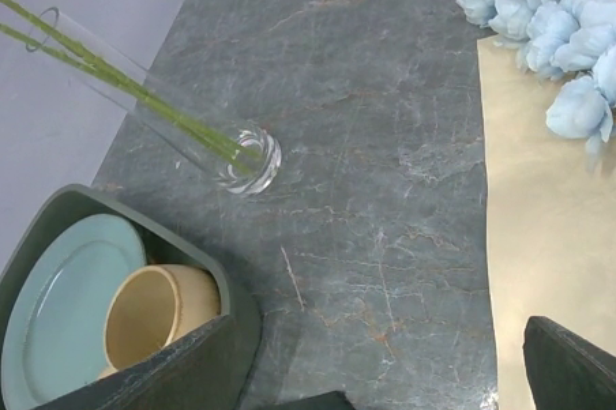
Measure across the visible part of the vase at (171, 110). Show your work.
True size ≈ 21.5 cm
Endpoints: (41, 24), (271, 177)
Size in the image = √((271 − 41)² + (177 − 24)²) = 276 px
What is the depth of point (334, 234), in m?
0.454
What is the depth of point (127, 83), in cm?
41.7
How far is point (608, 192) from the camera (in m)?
0.349
